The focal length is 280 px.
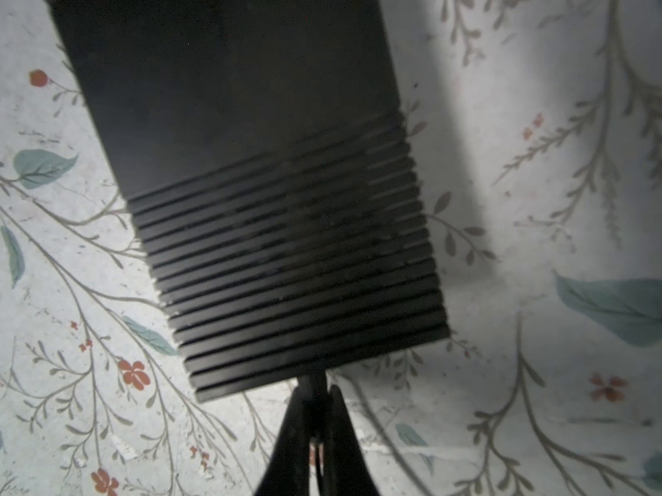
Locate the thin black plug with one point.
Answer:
(316,380)

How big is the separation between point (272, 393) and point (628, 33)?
148 mm

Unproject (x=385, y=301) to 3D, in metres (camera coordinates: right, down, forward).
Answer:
(0.013, 0.012, 0.067)

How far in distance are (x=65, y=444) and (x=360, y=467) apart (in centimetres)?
17.2

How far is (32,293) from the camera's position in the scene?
0.12 meters

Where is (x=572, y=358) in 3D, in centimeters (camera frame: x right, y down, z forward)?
(7.6, 3.2, 9.2)

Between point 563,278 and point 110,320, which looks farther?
point 110,320

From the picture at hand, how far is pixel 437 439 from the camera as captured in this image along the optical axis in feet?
0.35

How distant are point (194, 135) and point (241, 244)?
2.7 centimetres

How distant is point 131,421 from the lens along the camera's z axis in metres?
0.13

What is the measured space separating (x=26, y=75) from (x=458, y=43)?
5.79 inches

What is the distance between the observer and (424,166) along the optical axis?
84 millimetres

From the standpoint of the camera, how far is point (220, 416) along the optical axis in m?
0.12

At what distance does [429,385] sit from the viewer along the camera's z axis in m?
0.10

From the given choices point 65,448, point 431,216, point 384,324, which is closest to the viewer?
point 384,324

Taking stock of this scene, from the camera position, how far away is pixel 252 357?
0.230 feet

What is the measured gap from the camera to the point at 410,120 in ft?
0.27

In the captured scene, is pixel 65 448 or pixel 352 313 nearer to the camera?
pixel 352 313
